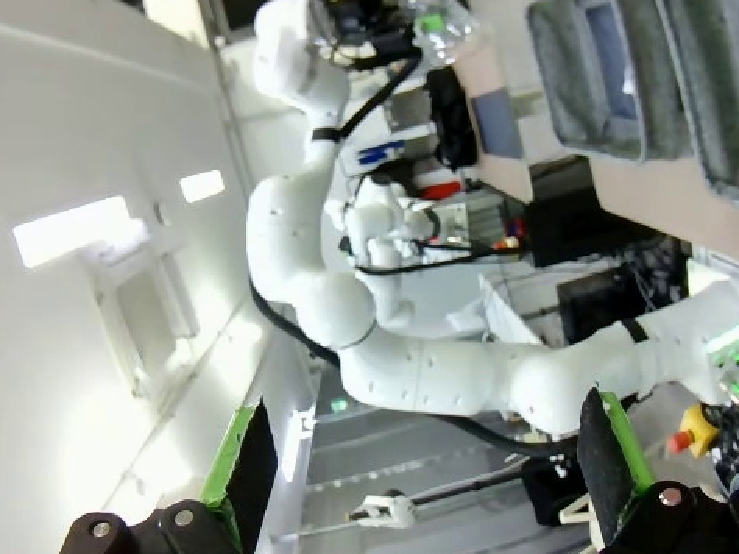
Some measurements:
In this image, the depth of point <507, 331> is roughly 2533 mm.
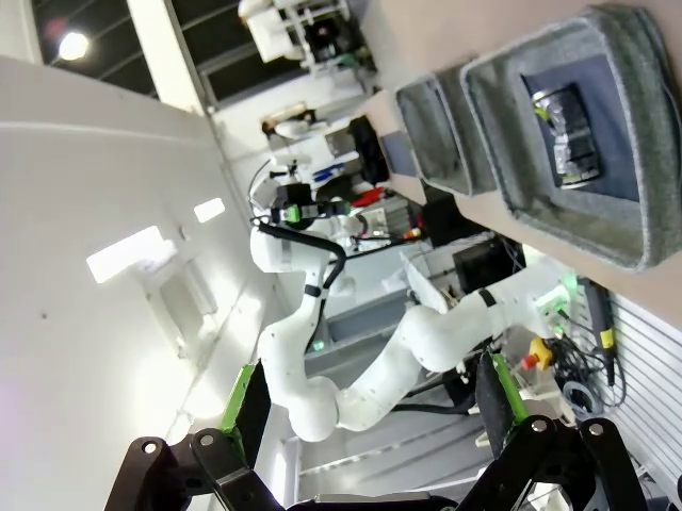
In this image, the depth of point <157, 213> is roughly 3126 mm.
